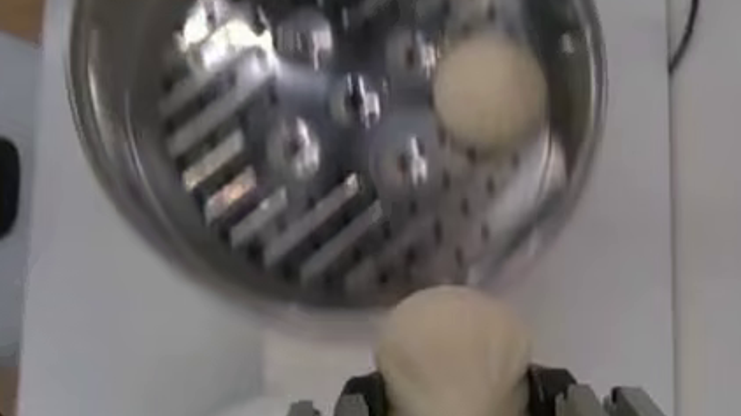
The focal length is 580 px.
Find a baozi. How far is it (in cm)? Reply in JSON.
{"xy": [492, 86], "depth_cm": 36.7}
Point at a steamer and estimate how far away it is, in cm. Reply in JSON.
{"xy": [327, 95], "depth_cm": 38.2}
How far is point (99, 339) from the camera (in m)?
0.48
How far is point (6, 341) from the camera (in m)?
0.91
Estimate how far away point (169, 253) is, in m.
0.32
